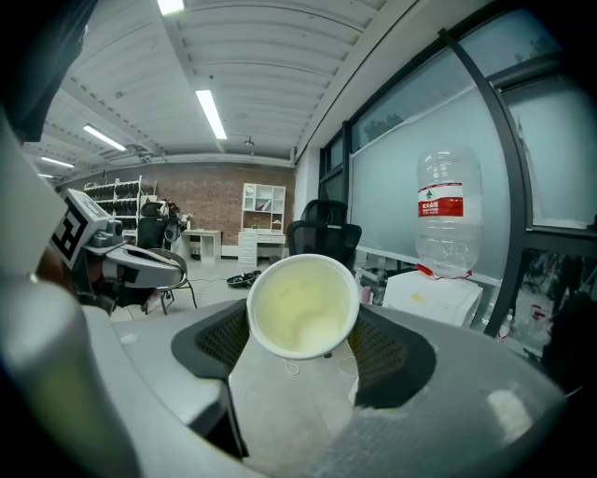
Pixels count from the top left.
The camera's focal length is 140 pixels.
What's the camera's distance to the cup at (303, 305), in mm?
98 mm or so.
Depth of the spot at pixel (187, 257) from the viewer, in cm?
271.0 cm from the camera.
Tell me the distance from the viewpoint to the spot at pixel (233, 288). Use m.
1.867 m, roughly.
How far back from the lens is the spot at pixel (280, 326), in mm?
Roughly 89 mm from the viewpoint.
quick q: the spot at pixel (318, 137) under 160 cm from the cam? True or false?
false
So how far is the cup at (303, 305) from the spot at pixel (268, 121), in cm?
About 285.9 cm apart.
